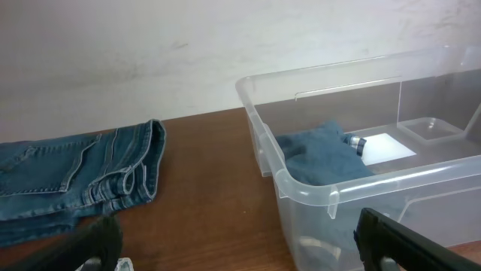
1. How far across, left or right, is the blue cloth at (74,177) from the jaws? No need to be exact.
10 in to the left
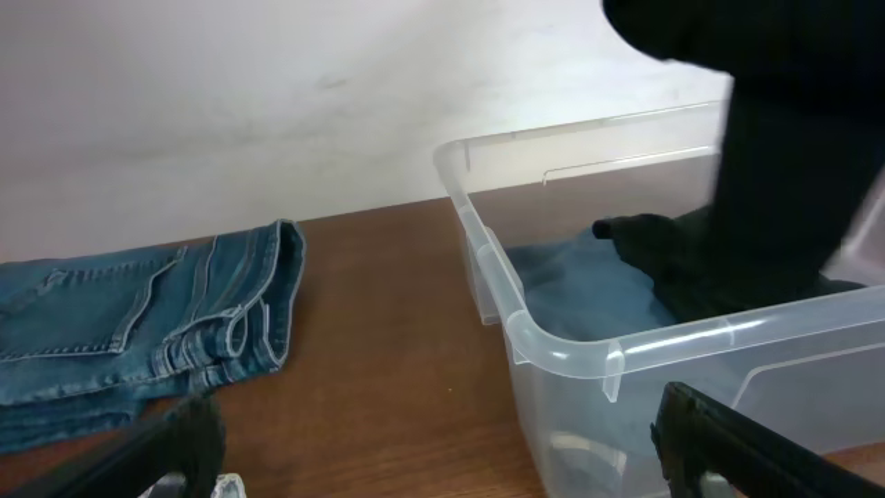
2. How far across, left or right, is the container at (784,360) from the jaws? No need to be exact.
5 in to the right
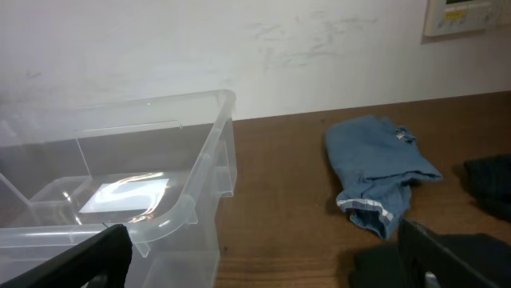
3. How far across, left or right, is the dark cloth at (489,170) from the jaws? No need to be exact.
12 in to the right
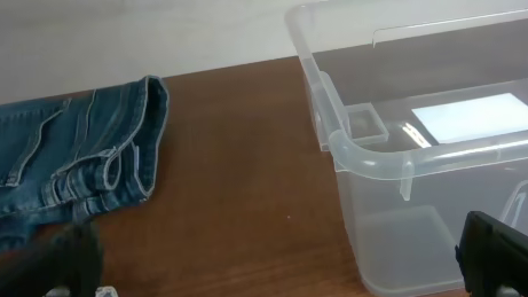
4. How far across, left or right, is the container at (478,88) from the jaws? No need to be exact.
9 in to the right
